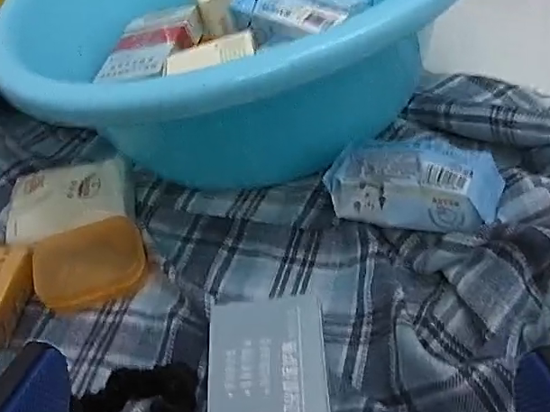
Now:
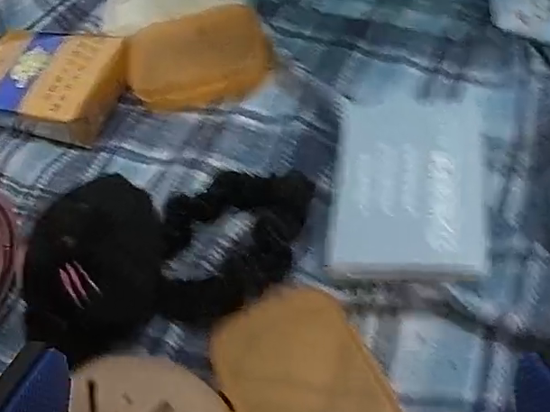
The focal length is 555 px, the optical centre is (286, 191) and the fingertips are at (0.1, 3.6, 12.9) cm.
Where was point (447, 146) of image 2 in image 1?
[293, 336]
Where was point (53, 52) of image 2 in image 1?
out of view
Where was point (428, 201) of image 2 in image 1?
[280, 382]
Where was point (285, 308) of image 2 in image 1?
out of view
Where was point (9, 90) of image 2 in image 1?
out of view
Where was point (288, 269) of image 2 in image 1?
out of view
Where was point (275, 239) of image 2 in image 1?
out of view
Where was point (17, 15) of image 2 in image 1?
out of view
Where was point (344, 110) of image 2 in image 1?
[211, 310]
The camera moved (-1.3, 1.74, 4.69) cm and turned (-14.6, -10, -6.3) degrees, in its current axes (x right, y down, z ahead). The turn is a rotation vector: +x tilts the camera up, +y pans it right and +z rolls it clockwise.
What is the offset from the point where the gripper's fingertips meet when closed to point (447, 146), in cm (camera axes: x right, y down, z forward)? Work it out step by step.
In image 1: (293, 336)
Lens distortion: too large to triangulate
Estimated depth ~ 16.9 cm
Right of the camera ~ 5.1 cm
Down from the camera ~ -1.4 cm
From the fingertips = (right, down, depth) - fingertips = (5.1, -1.4, 16.9) - (0.1, 3.6, 12.9) = (5.0, -5.0, 4.0) cm
Between the fingers? no
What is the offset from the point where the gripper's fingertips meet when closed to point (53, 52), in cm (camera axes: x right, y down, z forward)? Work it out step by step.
In image 1: out of view, so can't triangulate
Estimated depth ~ 24.6 cm
Right of the camera ~ -11.3 cm
Down from the camera ~ -6.7 cm
From the fingertips = (right, down, depth) - fingertips = (-11.3, -6.7, 24.6) - (0.1, 3.6, 12.9) = (-11.4, -10.3, 11.7) cm
Between the fingers? no
